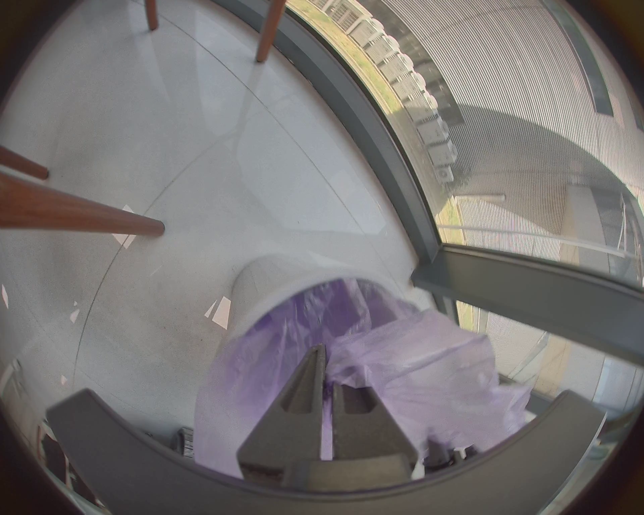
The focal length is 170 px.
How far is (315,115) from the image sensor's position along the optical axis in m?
0.33

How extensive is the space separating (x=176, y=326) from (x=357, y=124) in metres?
0.59

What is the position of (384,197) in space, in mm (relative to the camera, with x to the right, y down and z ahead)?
(179, -173, 468)

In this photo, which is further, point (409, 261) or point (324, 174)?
point (409, 261)

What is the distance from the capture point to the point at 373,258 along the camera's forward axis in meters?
0.49

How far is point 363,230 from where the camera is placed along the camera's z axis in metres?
0.45

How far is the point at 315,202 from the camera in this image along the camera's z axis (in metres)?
0.38

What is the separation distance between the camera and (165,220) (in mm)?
243

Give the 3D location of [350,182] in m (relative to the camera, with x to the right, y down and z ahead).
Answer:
(0.069, -0.186, 0.407)

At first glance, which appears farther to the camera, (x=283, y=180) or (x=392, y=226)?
(x=392, y=226)

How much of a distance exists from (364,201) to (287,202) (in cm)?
20.6

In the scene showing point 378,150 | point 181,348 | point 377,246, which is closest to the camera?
point 181,348

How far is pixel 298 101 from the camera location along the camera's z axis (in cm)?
30.7

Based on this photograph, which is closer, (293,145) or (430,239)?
(293,145)

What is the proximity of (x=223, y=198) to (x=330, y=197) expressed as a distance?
230 mm

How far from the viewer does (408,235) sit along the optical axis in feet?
1.78

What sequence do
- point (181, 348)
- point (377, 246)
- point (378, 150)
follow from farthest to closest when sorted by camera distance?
1. point (377, 246)
2. point (378, 150)
3. point (181, 348)

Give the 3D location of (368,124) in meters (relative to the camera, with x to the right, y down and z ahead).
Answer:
(0.111, -0.317, 0.343)

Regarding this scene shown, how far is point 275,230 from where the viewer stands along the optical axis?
0.35m

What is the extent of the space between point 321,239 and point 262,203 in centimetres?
15.4

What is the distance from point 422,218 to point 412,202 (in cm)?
7.3

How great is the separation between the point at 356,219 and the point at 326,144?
0.20 meters

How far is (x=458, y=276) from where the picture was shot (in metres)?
0.45
